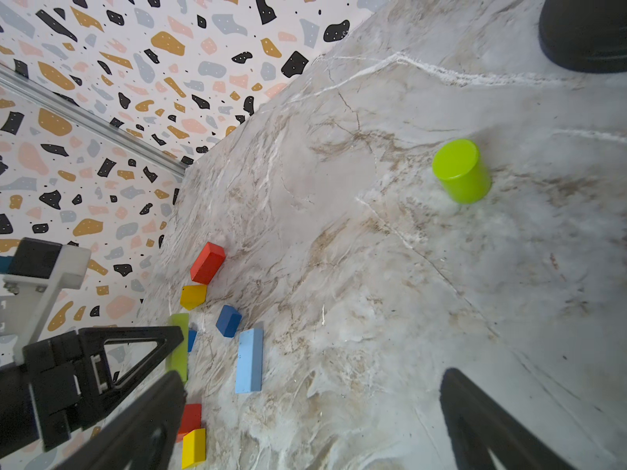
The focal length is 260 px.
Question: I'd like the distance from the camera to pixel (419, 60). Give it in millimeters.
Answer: 284

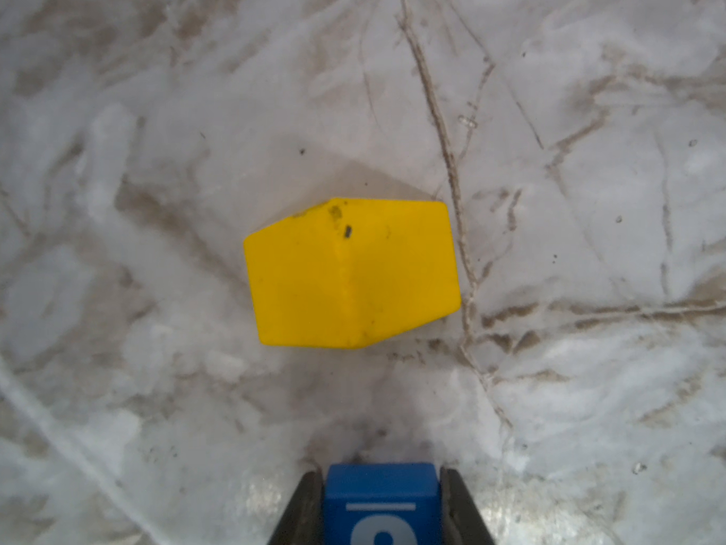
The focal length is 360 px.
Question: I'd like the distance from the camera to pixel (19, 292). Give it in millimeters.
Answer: 108

